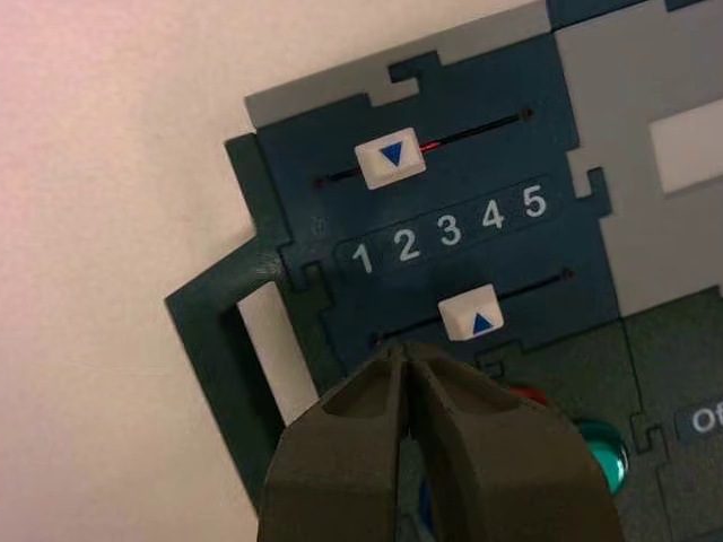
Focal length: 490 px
Question: What's the camera depth reading for point (x=60, y=149)? (Unit: cm) Tell me briefly.
Answer: Point (x=60, y=149) lies at roughly 23.8 centimetres from the camera.

Question: Give me the depth of point (x=277, y=186). (Unit: cm) Tell me briefly.
Answer: Point (x=277, y=186) sits 15.8 centimetres from the camera.

Question: Work out how far point (x=290, y=223) is from the camera's viewpoint. (Unit: cm) Tell me briefly.
Answer: The depth of point (x=290, y=223) is 16.0 centimetres.

Question: what is distance between point (x=428, y=192) and point (x=60, y=149)
(Unit: cm) Tell me briefly.
Answer: Measured point to point, point (x=428, y=192) and point (x=60, y=149) are 18.7 centimetres apart.

Question: Is point (x=122, y=239) less than 60 centimetres out from the lens?
Answer: yes

Question: How far into the scene is point (x=616, y=242), counting from the camera? (Unit: cm) Tell me briefly.
Answer: The distance from the camera to point (x=616, y=242) is 16.6 centimetres.

